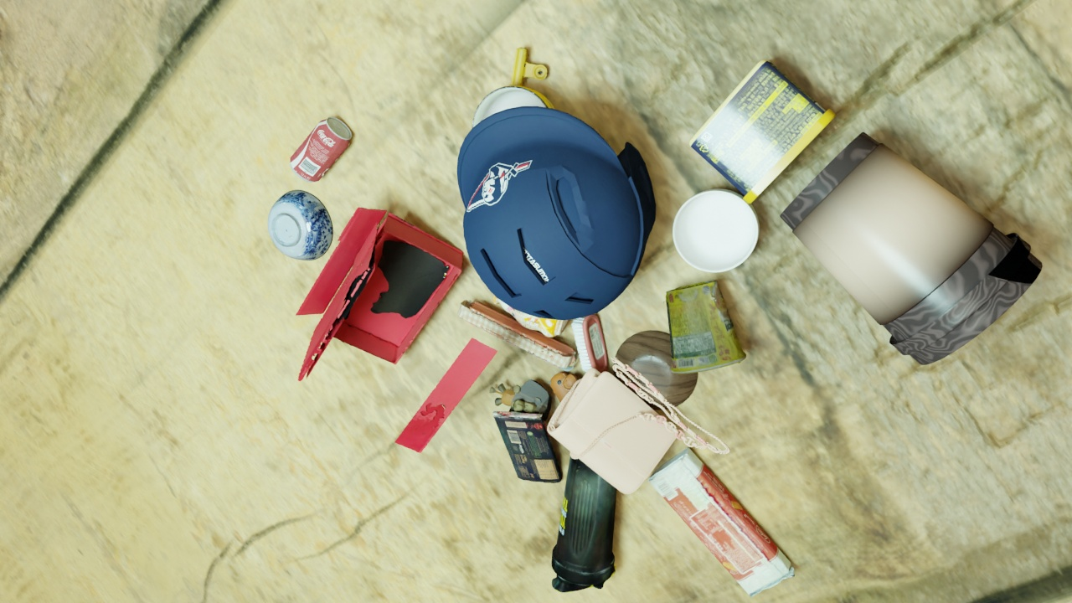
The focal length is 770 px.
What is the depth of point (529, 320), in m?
1.06
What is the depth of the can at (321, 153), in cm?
114.7
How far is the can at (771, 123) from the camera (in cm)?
91.3
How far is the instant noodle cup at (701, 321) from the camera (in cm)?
100.1
